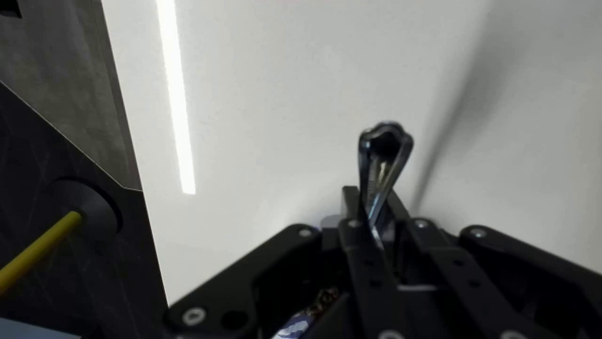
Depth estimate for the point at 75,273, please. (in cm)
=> 190.1 cm
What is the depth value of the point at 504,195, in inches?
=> 9.1 in
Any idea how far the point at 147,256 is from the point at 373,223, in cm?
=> 179.4 cm
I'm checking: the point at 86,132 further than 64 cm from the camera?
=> yes
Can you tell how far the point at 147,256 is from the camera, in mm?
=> 1710 mm
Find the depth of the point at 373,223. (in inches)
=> 6.2 in
